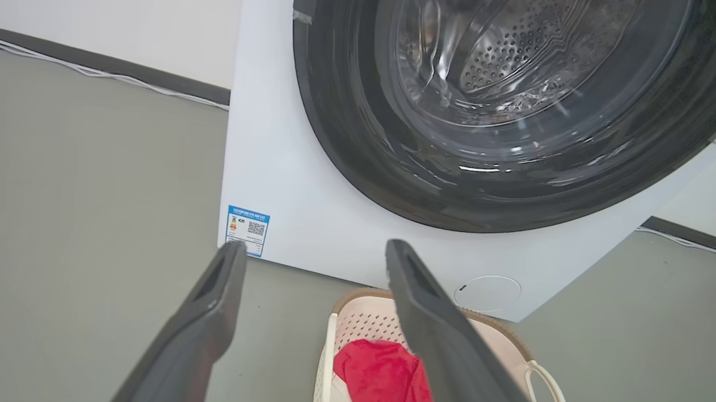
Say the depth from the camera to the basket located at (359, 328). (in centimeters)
about 54.8 cm
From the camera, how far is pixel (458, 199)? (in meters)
about 0.498 m
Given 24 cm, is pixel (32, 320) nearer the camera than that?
no
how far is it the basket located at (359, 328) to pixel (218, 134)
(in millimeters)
about 640 mm
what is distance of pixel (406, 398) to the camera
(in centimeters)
about 49.6 cm
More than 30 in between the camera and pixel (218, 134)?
yes
